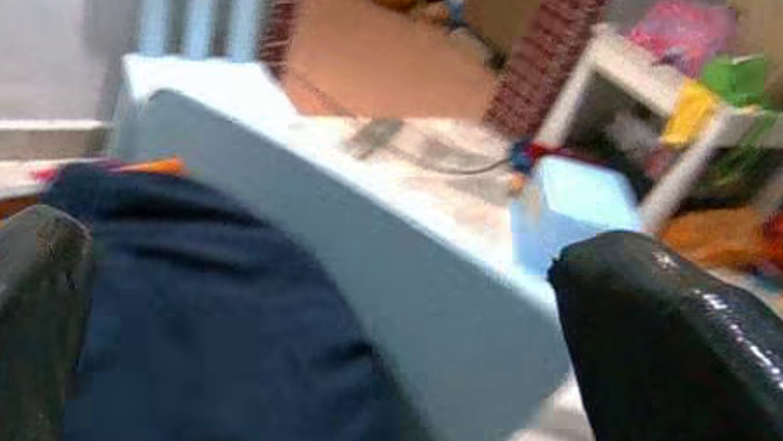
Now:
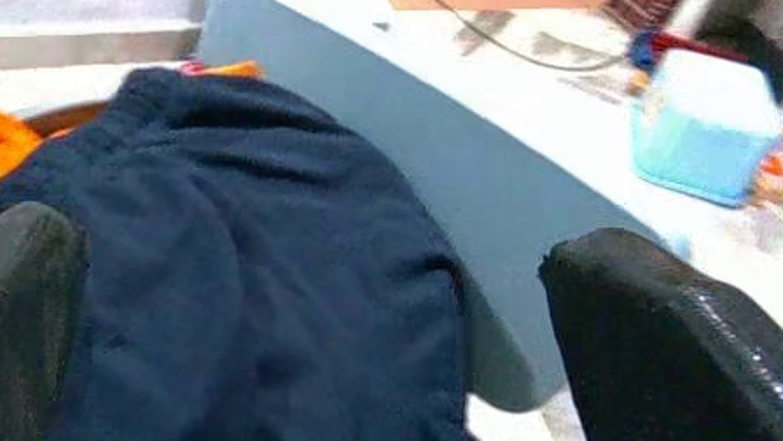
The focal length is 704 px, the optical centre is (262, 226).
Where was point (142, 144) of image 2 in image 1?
hidden
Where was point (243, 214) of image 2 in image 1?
[176, 303]
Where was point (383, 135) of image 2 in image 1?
[303, 229]
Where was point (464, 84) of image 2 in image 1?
[376, 182]
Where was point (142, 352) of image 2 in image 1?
[84, 440]
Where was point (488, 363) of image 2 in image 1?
out of view
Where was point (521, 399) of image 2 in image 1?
out of view
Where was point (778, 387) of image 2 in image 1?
on the gripper
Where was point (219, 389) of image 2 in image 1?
out of view
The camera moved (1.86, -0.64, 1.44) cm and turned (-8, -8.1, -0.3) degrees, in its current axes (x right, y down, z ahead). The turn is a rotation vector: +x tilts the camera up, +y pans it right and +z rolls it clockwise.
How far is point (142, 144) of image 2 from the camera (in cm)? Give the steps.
Same point in image 1: hidden, so can't triangulate
Estimated depth ≈ 43.8 cm
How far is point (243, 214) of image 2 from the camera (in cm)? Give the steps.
Same point in image 1: (176, 303)
Lens distortion: small
Without the rotation = (176, 303) rotated by (8, 8.1, 0.3) degrees = (276, 204)
Parallax in x = 276 - 243 = 33 px
Pixels from centre = 276 - 262 = 14 px
Depth = (focal length * move right - pixels from centre * move ahead) / parallax = (704 * 1.86 - 14 * 1.44) / 33 = (1309.44 - 20.16) / 33 = 1289.28 / 33 = 39.1 cm
